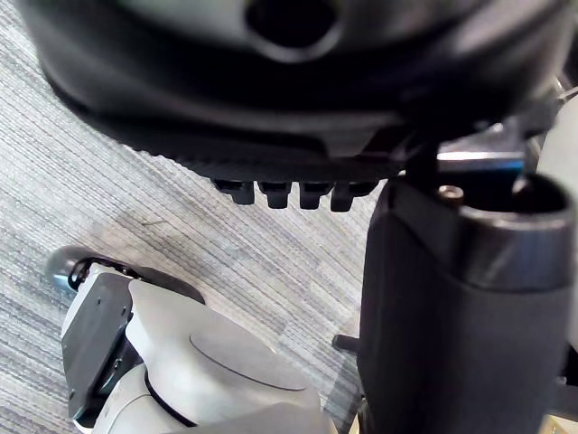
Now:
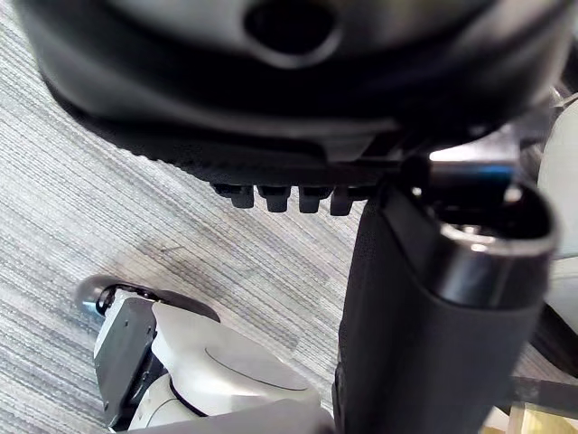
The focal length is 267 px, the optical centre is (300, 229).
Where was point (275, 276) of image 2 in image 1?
[264, 257]
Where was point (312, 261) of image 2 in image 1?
[303, 244]
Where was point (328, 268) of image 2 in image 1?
[320, 252]
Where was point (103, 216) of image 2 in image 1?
[77, 182]
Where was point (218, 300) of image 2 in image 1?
[203, 280]
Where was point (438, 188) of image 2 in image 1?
moved
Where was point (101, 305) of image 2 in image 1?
[74, 279]
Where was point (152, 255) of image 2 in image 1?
[131, 228]
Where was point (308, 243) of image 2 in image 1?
[301, 225]
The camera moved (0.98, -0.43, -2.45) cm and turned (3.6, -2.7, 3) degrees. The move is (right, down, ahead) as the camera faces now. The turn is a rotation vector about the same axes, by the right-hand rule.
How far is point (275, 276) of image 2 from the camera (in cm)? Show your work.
Match in image 1: (264, 257)
Lens distortion: small
With the camera's turn undone = (264, 257) rotated by (-3.6, 2.7, -3) degrees = (278, 275)
Disparity in x = 278 - 275 = 3 px, too small to triangulate
Depth ≈ 47.3 cm
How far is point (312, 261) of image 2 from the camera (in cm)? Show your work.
Match in image 1: (303, 244)
Lens distortion: small
With the camera's turn undone = (303, 244) rotated by (-3.6, 2.7, -3) degrees = (317, 260)
Disparity in x = 317 - 312 = 5 px, too small to triangulate
Depth ≈ 50.4 cm
